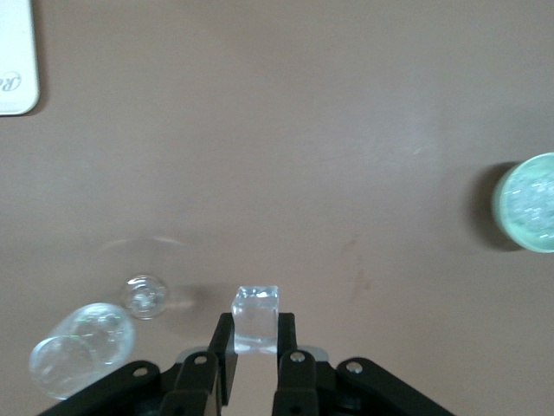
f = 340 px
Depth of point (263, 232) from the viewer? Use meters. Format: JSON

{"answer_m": 0.502}

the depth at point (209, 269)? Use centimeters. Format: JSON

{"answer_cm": 50.5}

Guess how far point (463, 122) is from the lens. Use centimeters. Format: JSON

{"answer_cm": 49.2}

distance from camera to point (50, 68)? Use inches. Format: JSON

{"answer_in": 19.0}

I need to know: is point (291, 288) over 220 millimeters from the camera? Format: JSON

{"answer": true}

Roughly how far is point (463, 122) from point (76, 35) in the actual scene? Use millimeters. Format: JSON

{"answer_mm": 579}

